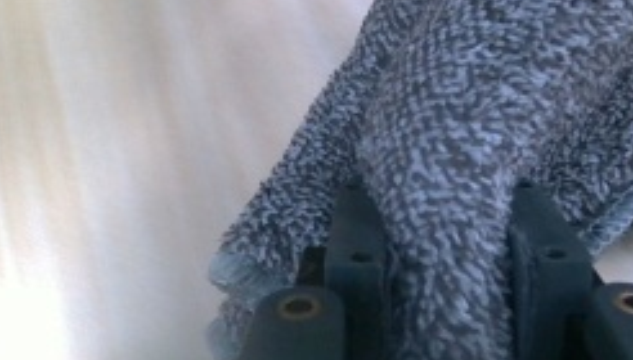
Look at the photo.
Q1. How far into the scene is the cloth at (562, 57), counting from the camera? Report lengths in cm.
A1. I'd estimate 8.1 centimeters.

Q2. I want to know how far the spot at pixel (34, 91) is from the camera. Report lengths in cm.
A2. The depth is 18.9 centimeters.

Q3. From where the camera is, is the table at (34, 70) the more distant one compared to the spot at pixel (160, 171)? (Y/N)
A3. Y

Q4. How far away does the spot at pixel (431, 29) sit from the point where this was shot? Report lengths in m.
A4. 0.090 meters.

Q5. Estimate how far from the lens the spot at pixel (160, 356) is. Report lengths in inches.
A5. The camera is 5.6 inches from the spot at pixel (160, 356).

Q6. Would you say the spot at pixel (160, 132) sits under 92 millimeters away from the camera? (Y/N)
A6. N

